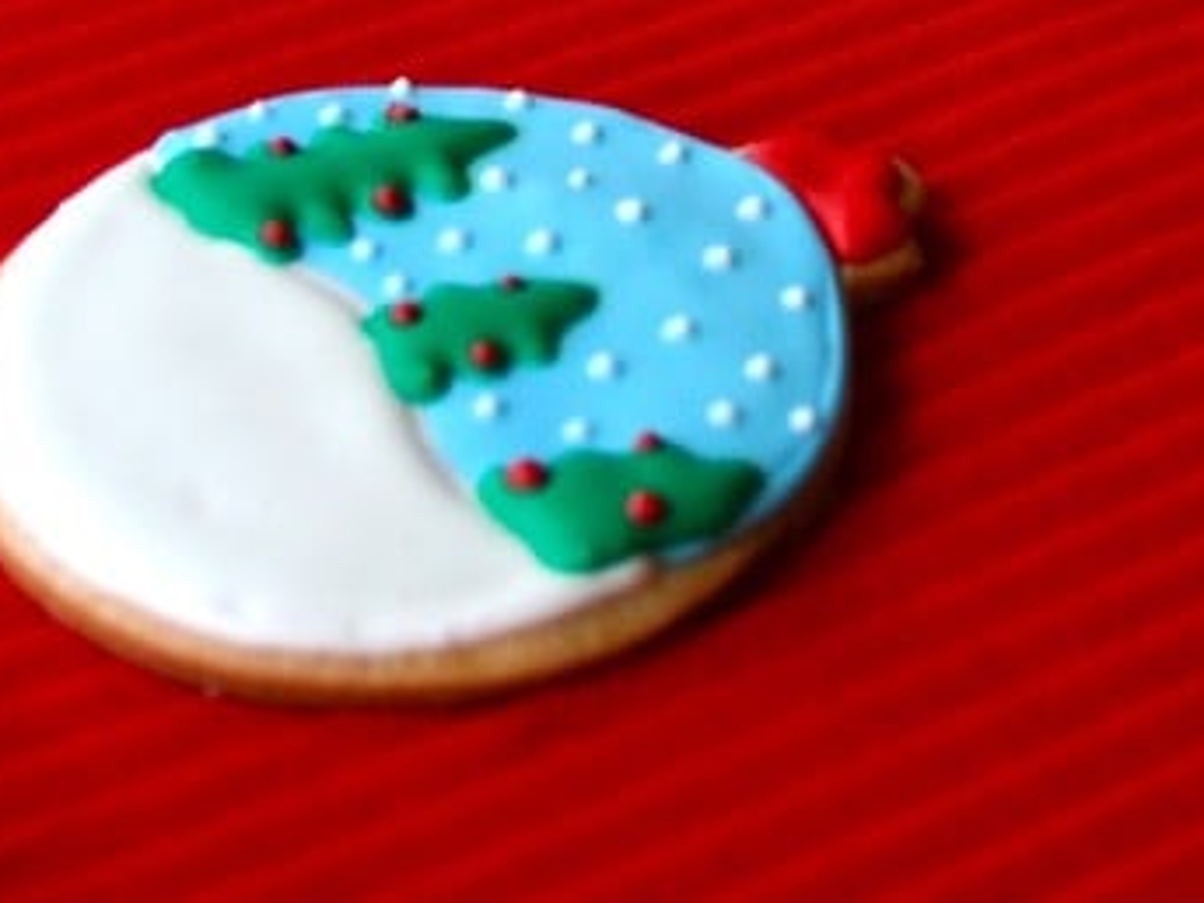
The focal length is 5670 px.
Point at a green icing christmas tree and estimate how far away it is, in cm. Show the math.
Location: (327, 180)
Edges: (162, 201), (516, 134)
Apparent size = √((516 − 162)² + (201 − 134)²) = 360 px
Real size ≈ 3.3 cm
Depth = focal length × real size ÷ apparent size = 5670 × 3.3 ÷ 360 = 52.0 cm
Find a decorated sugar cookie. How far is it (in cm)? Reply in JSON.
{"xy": [418, 383], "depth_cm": 49.7}
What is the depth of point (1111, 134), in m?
0.548
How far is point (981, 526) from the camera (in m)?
0.501
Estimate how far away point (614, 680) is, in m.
0.485
